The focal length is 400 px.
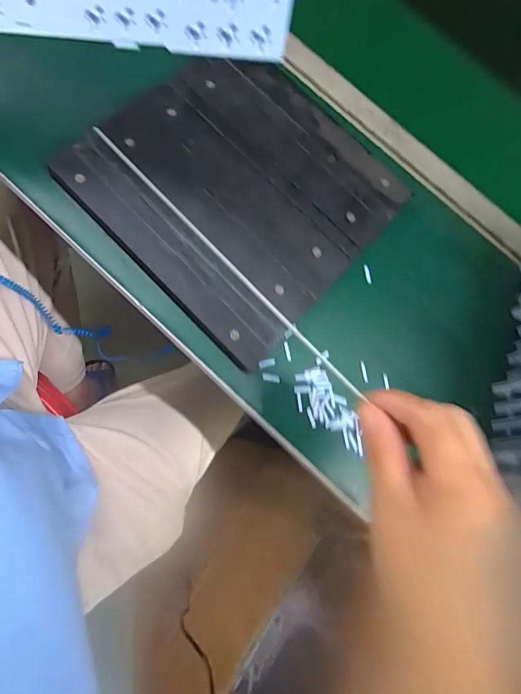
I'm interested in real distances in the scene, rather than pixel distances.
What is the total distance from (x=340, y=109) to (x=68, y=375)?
0.575 meters

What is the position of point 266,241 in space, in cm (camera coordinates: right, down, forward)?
(0.2, -9.7, 35.6)

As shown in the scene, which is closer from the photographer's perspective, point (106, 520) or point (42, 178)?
point (42, 178)

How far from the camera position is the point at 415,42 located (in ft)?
1.739

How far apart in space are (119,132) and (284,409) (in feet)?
1.053

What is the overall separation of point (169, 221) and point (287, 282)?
116 millimetres

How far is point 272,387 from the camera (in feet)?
1.457

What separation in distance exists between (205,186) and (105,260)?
0.112 m

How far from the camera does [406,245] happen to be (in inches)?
16.10

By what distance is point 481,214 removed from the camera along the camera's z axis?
465 mm

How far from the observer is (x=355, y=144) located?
0.407 meters

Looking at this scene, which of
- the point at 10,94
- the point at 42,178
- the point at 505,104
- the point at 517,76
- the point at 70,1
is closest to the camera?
the point at 70,1

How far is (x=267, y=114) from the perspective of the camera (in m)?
0.376

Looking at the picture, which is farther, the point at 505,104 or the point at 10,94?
the point at 505,104

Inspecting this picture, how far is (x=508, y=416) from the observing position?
0.378m

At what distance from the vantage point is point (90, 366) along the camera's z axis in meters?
0.873

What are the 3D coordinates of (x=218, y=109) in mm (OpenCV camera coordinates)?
(-43, -232, 362)

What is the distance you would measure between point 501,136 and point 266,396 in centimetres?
47.2

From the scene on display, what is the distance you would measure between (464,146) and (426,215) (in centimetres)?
25.0

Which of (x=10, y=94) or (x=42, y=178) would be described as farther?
(x=10, y=94)

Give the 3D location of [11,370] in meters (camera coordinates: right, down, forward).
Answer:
(-0.297, 0.026, 0.440)

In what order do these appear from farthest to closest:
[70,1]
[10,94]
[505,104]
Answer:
[505,104]
[10,94]
[70,1]

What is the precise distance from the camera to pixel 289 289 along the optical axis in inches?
14.03
